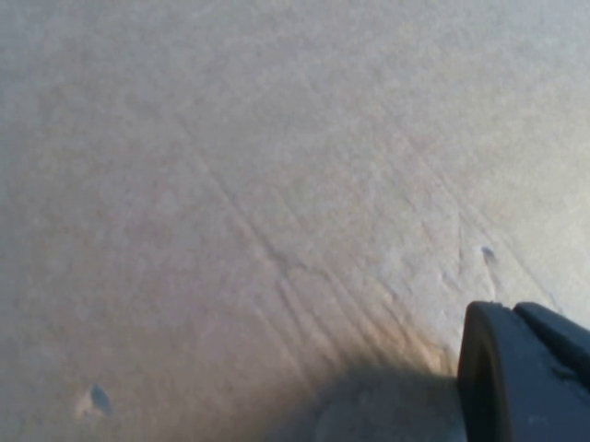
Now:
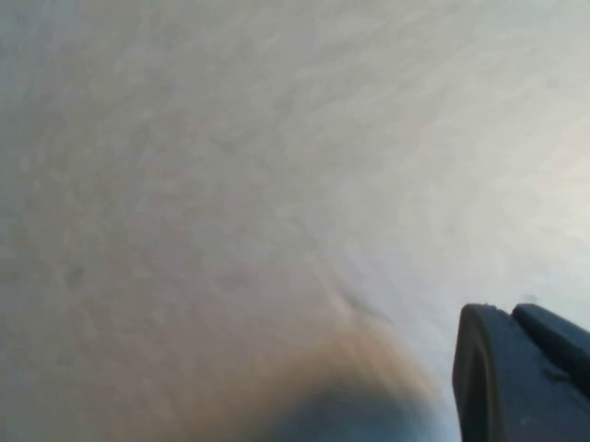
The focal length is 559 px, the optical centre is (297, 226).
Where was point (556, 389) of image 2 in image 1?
on the gripper
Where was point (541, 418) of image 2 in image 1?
on the gripper
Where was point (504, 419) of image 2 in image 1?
on the gripper
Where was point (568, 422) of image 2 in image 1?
on the gripper
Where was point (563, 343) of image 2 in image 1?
on the gripper
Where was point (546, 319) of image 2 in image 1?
on the gripper
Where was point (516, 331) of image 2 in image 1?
on the gripper
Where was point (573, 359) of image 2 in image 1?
on the gripper
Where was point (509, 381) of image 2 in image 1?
on the gripper
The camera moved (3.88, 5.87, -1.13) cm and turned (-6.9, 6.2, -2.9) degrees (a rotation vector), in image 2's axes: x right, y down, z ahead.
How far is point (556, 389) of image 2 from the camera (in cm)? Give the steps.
Same point in image 1: it moves with the camera, so can't triangulate
Depth ≈ 8.2 cm
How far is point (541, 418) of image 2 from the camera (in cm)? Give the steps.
Same point in image 1: it moves with the camera, so can't triangulate
Depth ≈ 7.4 cm
